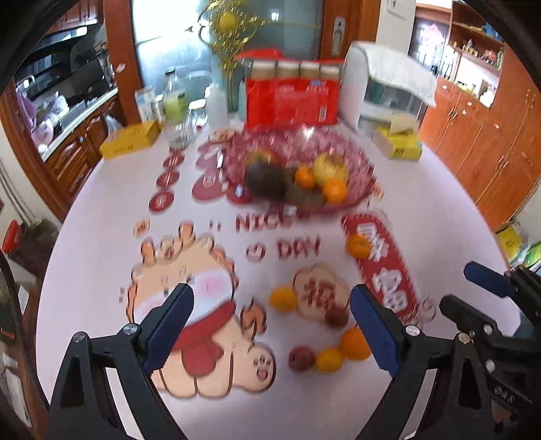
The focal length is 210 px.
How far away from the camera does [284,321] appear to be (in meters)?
0.246

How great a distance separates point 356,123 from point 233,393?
2.201 feet

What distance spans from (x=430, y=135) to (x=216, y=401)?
248.5 centimetres

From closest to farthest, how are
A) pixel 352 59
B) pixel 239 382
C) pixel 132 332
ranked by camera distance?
pixel 132 332 < pixel 239 382 < pixel 352 59

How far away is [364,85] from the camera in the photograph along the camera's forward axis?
0.414m

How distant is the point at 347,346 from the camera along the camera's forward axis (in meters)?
0.199

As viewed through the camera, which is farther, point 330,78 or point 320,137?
point 330,78

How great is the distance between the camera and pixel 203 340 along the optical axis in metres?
0.226

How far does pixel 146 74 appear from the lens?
446 mm

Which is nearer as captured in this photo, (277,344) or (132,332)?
(132,332)

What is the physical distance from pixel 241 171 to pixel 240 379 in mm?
325

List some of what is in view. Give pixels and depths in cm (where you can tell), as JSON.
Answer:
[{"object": "yellow citrus", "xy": [283, 299], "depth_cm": 23.7}, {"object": "white appliance", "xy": [382, 88], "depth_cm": 41.4}, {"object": "yellow fruit", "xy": [330, 359], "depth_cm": 19.2}, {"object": "yellow tin", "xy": [130, 140], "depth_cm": 45.5}, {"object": "pink glass fruit bowl", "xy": [358, 159]}, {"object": "yellow tissue box", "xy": [400, 144], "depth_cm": 45.0}]

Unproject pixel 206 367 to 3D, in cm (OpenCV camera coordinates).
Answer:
(-7.6, 16.8, 20.5)

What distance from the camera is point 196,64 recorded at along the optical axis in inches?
18.74

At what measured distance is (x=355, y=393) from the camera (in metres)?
0.185

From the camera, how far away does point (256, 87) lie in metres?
0.411

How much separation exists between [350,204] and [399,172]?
0.992 ft

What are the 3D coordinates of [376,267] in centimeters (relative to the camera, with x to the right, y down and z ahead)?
(16.8, 6.0, 29.3)
